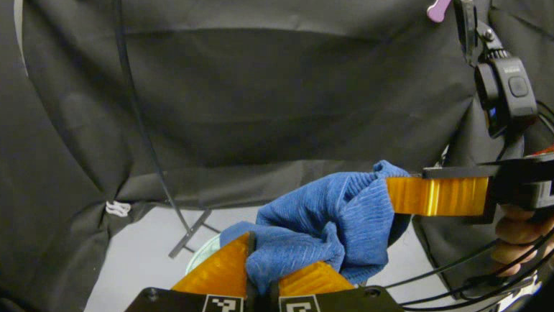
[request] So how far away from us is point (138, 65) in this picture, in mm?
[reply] 476
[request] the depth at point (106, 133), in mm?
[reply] 650
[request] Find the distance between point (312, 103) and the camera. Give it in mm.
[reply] 663
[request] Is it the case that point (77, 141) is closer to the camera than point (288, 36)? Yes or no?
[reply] No
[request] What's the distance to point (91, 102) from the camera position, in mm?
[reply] 540
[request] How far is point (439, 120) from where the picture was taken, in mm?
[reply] 770
